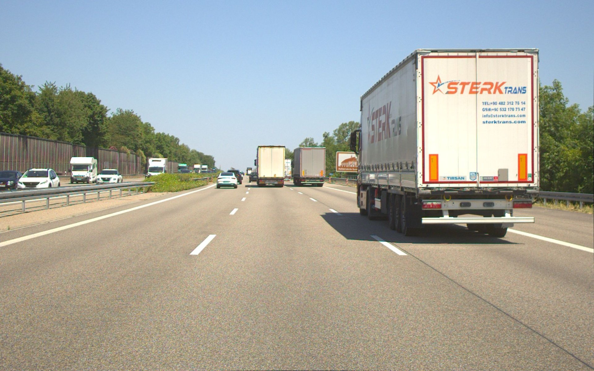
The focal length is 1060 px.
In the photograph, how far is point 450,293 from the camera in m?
13.3

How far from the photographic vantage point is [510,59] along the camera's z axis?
20896 millimetres

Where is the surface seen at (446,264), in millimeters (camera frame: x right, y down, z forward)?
(2482, 1353, 17381)

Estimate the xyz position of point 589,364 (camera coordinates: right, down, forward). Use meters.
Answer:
(2.35, 1.45, 8.46)

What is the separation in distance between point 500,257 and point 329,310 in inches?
313

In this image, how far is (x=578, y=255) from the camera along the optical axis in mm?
19508

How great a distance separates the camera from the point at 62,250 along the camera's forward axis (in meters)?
19.4

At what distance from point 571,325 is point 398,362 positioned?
108 inches

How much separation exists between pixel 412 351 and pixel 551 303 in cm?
393

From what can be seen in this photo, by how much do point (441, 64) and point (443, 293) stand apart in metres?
8.58

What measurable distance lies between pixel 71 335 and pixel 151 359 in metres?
1.58

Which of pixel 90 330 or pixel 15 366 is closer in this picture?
pixel 15 366

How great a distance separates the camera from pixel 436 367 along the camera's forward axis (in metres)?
8.33

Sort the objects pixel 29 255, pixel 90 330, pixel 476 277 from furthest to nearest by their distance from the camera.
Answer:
pixel 29 255 → pixel 476 277 → pixel 90 330

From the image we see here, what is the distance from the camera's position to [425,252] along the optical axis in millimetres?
20054

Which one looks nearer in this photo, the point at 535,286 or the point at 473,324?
the point at 473,324

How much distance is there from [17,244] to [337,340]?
42.4ft

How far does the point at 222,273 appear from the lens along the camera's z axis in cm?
1565

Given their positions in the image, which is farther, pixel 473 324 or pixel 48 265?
pixel 48 265

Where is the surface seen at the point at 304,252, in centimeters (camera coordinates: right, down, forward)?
(17, 129, 1948)

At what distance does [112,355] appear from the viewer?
8.70 m

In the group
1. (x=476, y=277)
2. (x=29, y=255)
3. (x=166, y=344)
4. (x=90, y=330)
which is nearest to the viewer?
(x=166, y=344)

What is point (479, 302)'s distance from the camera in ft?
40.6
